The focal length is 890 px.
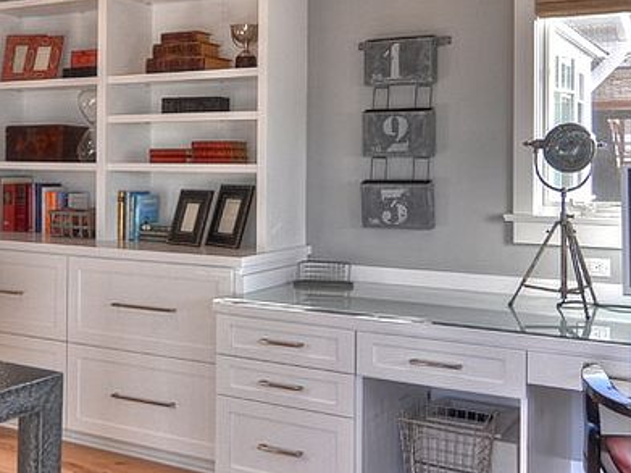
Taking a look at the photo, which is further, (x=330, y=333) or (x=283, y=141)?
(x=283, y=141)

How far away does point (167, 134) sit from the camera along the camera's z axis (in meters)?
4.05

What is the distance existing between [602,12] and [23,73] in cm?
262

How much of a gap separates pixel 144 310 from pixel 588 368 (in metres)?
1.73

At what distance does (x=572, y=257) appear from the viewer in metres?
3.03

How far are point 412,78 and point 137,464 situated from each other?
1.83 meters

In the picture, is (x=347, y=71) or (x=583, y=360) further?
(x=347, y=71)

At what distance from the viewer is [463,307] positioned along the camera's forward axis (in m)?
3.06

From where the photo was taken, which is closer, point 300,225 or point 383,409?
point 383,409

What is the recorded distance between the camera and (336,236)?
3691 millimetres

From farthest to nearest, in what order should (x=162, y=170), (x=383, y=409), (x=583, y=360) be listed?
(x=162, y=170) → (x=383, y=409) → (x=583, y=360)

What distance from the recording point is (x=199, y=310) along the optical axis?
11.0 ft

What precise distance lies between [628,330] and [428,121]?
3.61 ft

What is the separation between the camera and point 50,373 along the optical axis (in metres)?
1.97

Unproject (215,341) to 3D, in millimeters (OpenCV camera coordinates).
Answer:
(-373, 380, 3292)

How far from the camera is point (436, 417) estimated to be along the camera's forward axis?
305cm

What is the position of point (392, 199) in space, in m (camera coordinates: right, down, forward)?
(0.29, -0.15, 3.47)

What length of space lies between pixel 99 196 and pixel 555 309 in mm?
1956

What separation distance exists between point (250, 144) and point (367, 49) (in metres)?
0.65

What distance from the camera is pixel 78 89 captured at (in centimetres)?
421

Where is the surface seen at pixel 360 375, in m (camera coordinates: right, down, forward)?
(0.14, 0.44, 2.92)

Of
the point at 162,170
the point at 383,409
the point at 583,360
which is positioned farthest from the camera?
the point at 162,170

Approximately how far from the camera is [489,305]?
10.2 ft
